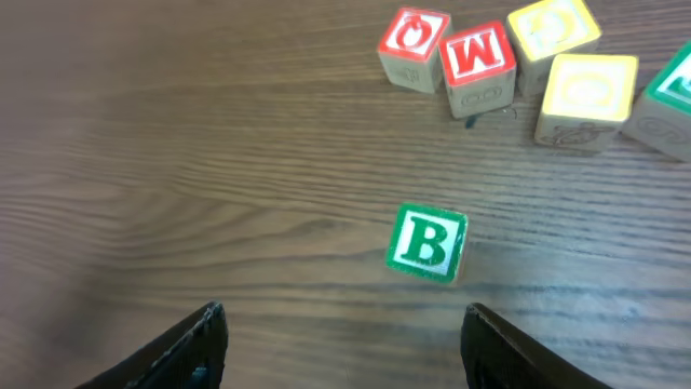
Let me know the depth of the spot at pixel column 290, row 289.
19.7 cm
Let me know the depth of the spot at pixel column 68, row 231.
28.7 cm
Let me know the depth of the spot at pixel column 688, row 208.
14.2 cm
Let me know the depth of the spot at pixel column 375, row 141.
20.6 cm
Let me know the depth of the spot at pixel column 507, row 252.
16.2 cm
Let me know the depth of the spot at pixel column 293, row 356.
18.5 cm
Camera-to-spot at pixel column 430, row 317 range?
16.6 cm
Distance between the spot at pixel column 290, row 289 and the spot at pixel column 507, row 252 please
11.5 cm
